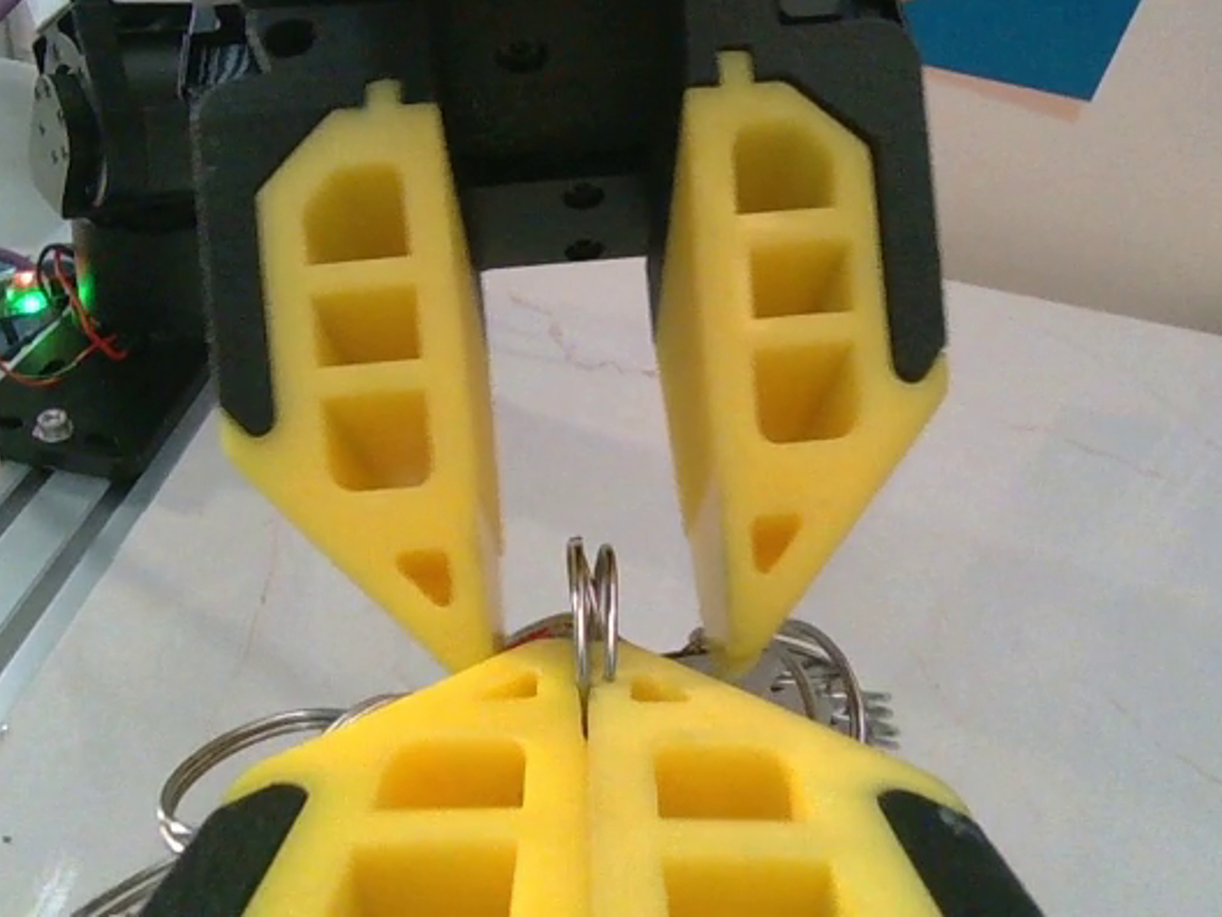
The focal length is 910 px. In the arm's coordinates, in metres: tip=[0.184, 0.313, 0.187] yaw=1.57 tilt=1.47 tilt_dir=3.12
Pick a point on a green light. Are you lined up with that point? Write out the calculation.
Green light: pixel (38, 304)
Going straight down, the gripper lands: below the picture
Gap right in the picture ≈ -0.210 m
Gap up in the picture ≈ 0.277 m
Picture right, in the arm's axes = (cos(yaw), sin(yaw)) = (cos(1.57), sin(1.57)) = (0.001, 1.000)
Picture up, in the arm's axes = (-sin(yaw), cos(yaw)) = (-1.000, 0.001)
Move = gap right × picture right + gap up × picture up = -0.210 × (0.001, 1.000) + 0.277 × (-1.000, 0.001) = (-0.277, -0.210) m
New position = tip + move = (0.184, 0.313) + (-0.277, -0.210) = (-0.093, 0.103) m
Length of the move = √((-0.277)² + (-0.210)²) = 0.348 m
Lined up (within 0.02 m)? 0.348 ≥ 0.02, so no
